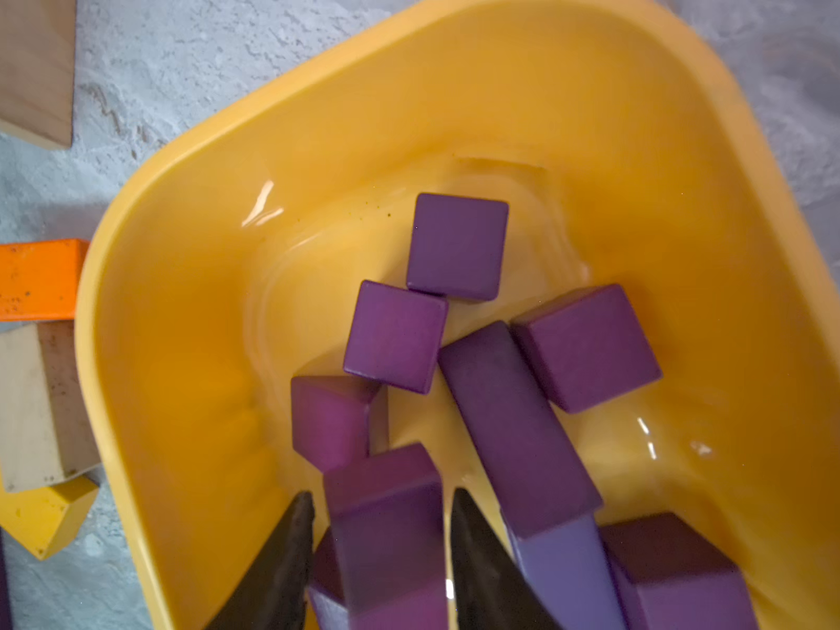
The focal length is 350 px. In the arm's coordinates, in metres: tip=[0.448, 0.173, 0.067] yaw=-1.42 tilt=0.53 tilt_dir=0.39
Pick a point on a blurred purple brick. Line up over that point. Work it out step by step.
Blurred purple brick: at (384, 523)
Spot straight below the gripper: (379, 511)
Error right in the image ~ 0.003 m
Error up in the image ~ 0.002 m
Image right, in the arm's axes = (cos(yaw), sin(yaw)) = (cos(-1.42), sin(-1.42)) = (0.150, -0.989)
Image up, in the arm's axes = (-sin(yaw), cos(yaw)) = (0.989, 0.150)
Move = error right * image right + error up * image up = 0.003 * (0.150, -0.989) + 0.002 * (0.989, 0.150) = (0.002, -0.003) m
Target = tip + move = (0.448, 0.173) + (0.002, -0.003) = (0.450, 0.170) m
Length of the move = sqrt(0.002**2 + (-0.003)**2) = 0.004 m
Lined up to begin with (within 0.02 m)? 0.004 < 0.02, so yes
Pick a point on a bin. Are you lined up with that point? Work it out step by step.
Bin: at (178, 304)
Spot straight below the gripper: (379, 511)
Error right in the image ~ -0.068 m
Error up in the image ~ 0.052 m
Image right, in the arm's axes = (cos(yaw), sin(yaw)) = (cos(-1.42), sin(-1.42)) = (0.150, -0.989)
Image up, in the arm's axes = (-sin(yaw), cos(yaw)) = (0.989, 0.150)
Move = error right * image right + error up * image up = -0.068 * (0.150, -0.989) + 0.052 * (0.989, 0.150) = (0.041, 0.075) m
Target = tip + move = (0.448, 0.173) + (0.041, 0.075) = (0.489, 0.248) m
Length of the move = sqrt(0.041**2 + 0.075**2) = 0.085 m
Lined up (within 0.02 m)? 0.085 >= 0.02, so no
